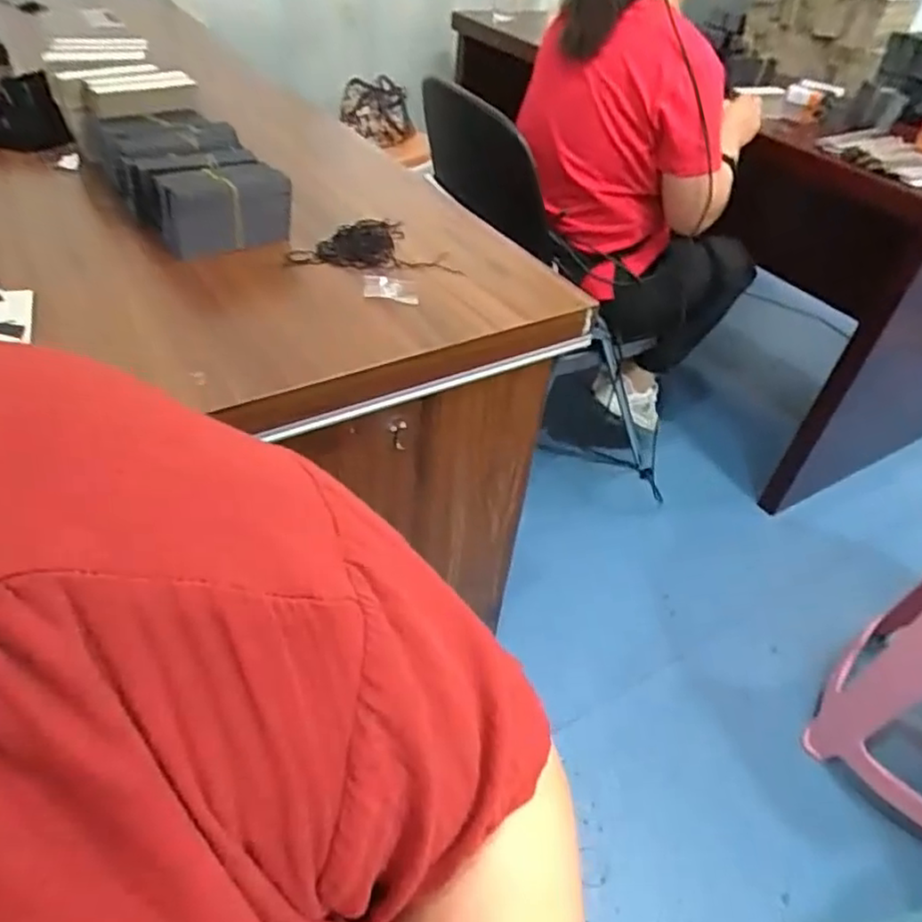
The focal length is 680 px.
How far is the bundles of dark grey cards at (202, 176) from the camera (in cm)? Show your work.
Edge pixels: (106, 182), (291, 183)
Real size ≈ 22.0 cm
Apparent size = √((291 − 106)² + (183 − 182)²) = 185 px
Depth = focal length × real size / apparent size = 680 × 22.0 / 185 = 80.9 cm
